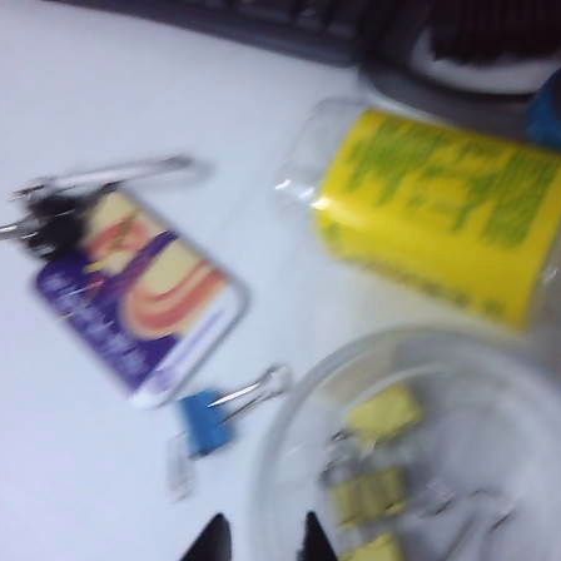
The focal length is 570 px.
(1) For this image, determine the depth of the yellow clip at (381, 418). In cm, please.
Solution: 22.2 cm.
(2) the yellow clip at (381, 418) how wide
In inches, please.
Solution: 0.7 in.
